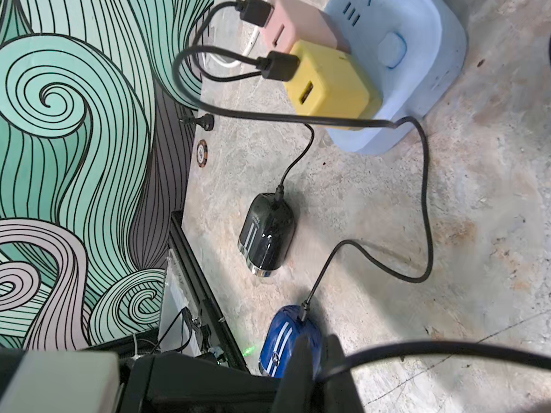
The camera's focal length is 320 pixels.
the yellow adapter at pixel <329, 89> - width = 4.8 cm
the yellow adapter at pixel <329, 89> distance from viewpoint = 15.8 cm
